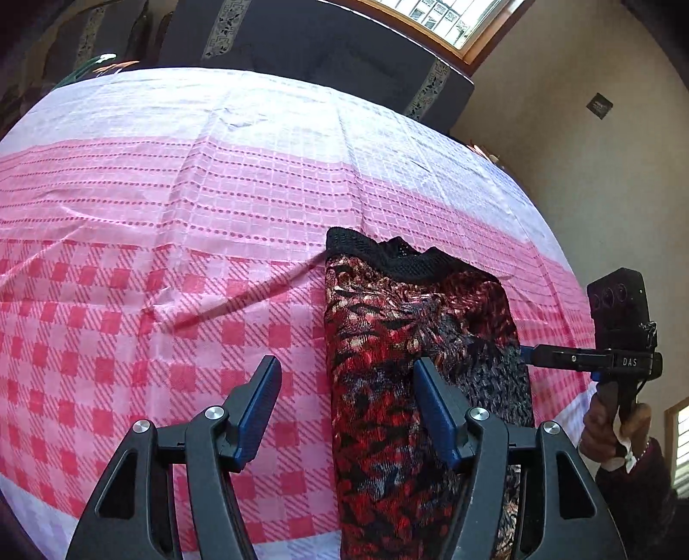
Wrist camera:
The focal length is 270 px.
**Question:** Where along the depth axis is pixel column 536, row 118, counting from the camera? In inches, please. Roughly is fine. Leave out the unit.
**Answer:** 49

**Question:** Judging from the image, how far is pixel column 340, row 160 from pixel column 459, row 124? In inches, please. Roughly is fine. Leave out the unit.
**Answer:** 63

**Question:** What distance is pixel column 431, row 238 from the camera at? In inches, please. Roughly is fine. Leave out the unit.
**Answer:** 10

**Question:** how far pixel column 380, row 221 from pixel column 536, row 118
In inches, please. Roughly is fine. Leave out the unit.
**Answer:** 82

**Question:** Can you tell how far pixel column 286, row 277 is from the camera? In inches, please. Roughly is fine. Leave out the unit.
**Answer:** 6

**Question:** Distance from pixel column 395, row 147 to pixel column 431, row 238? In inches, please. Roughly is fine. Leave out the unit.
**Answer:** 7

